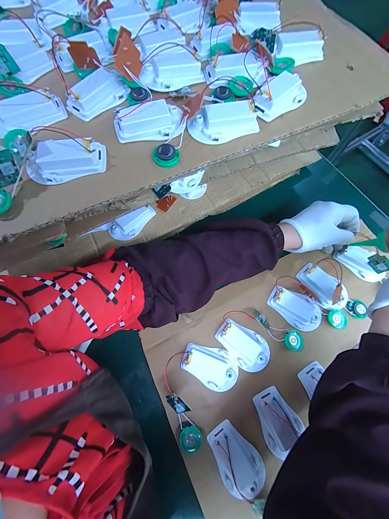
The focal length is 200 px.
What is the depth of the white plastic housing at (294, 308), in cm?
31.6
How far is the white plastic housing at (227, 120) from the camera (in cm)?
22.7
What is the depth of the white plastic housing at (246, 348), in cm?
29.9
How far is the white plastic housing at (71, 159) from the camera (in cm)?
21.1
